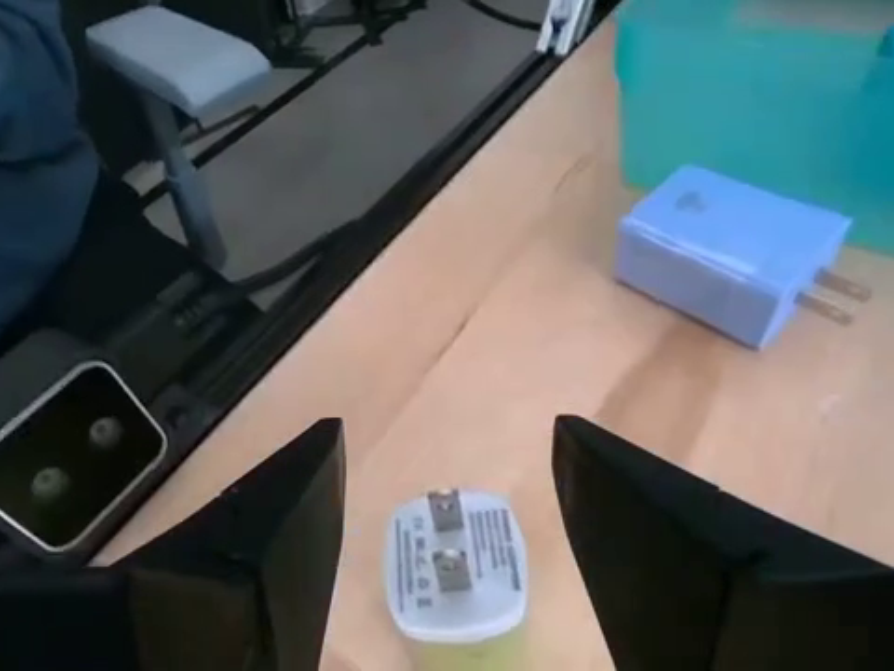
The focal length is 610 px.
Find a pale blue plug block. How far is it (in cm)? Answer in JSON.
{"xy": [736, 252], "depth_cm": 18.8}
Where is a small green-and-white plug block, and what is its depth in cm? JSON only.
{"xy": [451, 573], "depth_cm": 12.5}
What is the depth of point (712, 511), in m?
0.070
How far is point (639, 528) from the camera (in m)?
0.077
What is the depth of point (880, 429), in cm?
17.1
